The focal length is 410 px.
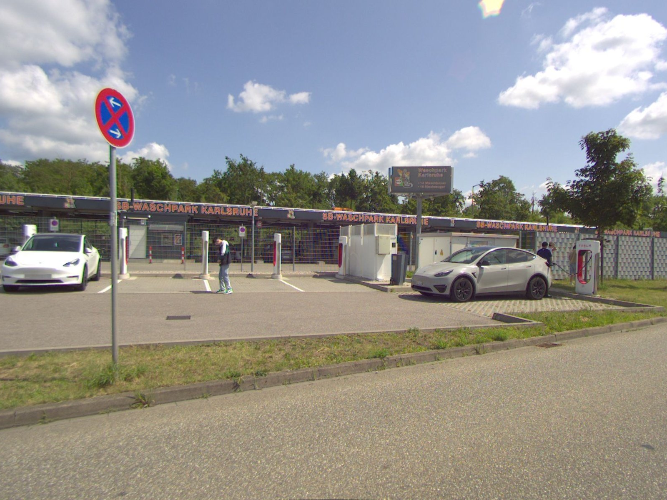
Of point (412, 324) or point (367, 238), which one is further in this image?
point (367, 238)

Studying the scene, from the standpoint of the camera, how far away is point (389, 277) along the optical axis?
15.1 m

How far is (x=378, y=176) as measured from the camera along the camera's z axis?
72.3 metres

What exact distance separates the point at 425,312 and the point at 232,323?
444 cm

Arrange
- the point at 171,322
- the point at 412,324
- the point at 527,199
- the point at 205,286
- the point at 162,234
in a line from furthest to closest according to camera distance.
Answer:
the point at 527,199 > the point at 162,234 > the point at 205,286 > the point at 171,322 > the point at 412,324

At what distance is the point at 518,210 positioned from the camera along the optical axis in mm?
73564

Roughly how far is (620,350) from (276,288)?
365 inches

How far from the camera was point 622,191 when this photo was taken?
545 inches

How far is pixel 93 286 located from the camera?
40.3ft

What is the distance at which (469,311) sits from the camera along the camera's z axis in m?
9.60

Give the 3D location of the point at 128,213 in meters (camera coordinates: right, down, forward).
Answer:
(-13.67, -2.32, 27.41)

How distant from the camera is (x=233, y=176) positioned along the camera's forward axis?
206ft

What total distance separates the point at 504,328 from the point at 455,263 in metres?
4.52

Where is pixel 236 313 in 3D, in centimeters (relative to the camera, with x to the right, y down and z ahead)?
(-215, 135, 908)

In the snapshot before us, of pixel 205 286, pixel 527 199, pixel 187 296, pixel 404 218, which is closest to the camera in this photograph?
pixel 187 296

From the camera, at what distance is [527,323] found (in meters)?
7.91

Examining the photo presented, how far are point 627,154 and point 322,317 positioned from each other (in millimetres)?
11812

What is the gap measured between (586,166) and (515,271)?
571 centimetres

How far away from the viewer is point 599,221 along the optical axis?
14458 millimetres

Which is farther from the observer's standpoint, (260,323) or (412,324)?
(260,323)

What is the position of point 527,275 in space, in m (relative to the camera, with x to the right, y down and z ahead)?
(6.10, 0.77, 12.89)

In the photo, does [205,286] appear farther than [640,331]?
Yes

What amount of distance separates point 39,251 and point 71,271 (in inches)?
43.0
